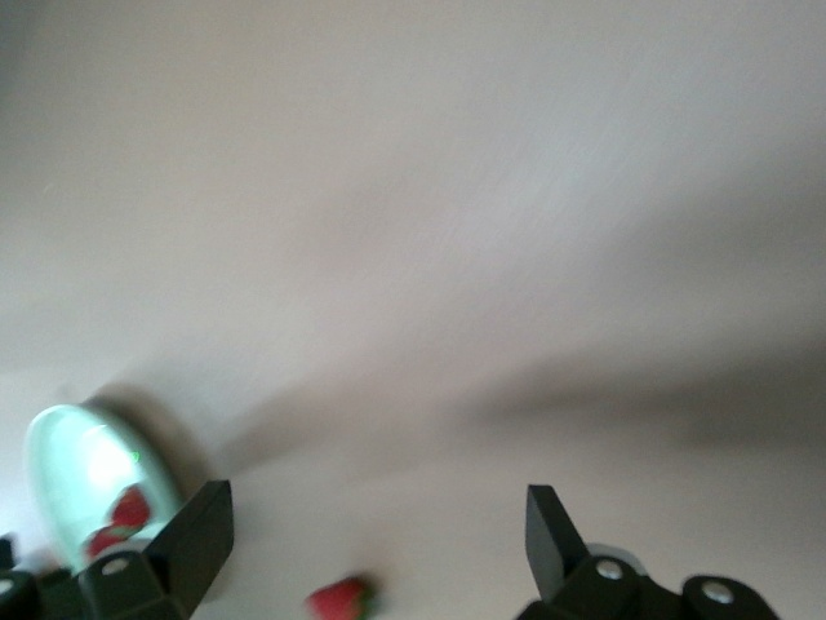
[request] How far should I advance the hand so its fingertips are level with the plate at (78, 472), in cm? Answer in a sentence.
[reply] The forward offset of the plate at (78, 472) from the gripper's fingertips along the tool axis is 27.6 cm.
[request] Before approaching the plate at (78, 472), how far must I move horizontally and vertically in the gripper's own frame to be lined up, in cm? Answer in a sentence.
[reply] The in-plane displacement from the gripper axis to the plate at (78, 472) amounts to 29.4 cm to the left and 11.8 cm down.
